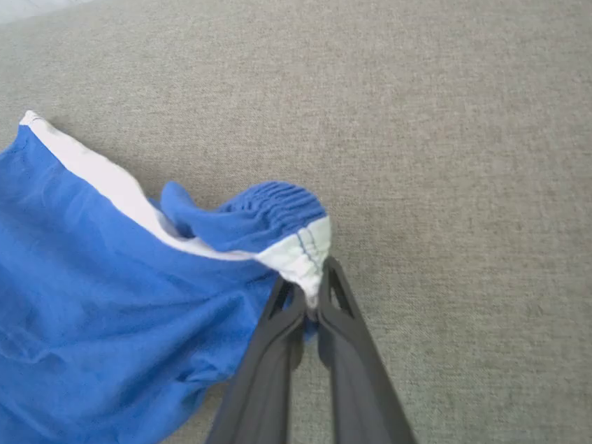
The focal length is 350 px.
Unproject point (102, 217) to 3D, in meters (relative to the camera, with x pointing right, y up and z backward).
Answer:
(-0.098, 0.002, -0.177)

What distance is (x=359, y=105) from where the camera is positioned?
0.203 meters

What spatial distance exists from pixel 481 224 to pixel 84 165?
0.219 metres

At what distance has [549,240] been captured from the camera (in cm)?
15.2

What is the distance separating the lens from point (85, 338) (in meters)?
0.156

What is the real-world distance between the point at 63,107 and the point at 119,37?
3.23 inches

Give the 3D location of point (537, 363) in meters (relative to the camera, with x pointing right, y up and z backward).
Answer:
(0.101, -0.060, -0.138)

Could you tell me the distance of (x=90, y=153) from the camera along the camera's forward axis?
0.696ft

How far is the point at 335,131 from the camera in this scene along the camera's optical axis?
7.82 inches

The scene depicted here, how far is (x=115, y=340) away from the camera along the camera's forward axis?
0.149 meters

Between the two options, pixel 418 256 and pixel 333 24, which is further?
pixel 333 24

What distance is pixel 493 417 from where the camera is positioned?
0.449 feet

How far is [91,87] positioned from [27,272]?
16.6 centimetres

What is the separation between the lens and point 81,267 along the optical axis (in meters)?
0.166

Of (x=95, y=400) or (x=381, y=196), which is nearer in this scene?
(x=95, y=400)

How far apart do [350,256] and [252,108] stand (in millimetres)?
116

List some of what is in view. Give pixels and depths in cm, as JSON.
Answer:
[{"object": "shorts", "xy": [76, 273], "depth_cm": 16.2}]

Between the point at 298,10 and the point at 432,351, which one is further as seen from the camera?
the point at 298,10
